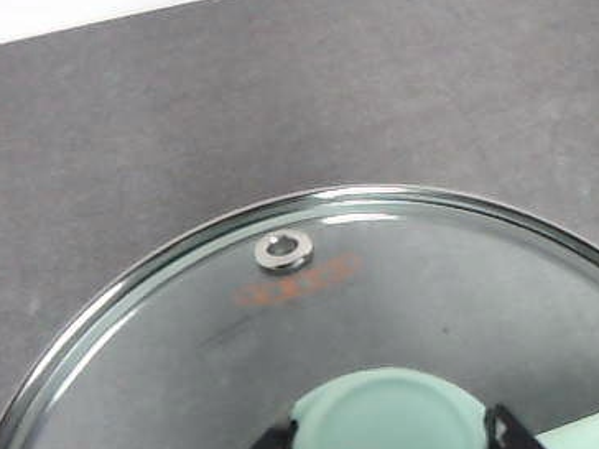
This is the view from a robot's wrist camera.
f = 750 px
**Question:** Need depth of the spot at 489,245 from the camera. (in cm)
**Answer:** Looks like 16.8 centimetres.

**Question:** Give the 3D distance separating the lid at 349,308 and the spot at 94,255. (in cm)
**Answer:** Somewhere around 30.0 centimetres.

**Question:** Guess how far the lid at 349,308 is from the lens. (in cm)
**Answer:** 16.2 centimetres.

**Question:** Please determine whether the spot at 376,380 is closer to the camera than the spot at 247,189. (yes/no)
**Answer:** yes

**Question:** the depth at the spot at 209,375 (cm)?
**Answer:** Its depth is about 15.5 centimetres.

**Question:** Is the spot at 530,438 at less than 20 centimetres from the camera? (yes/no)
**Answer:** yes

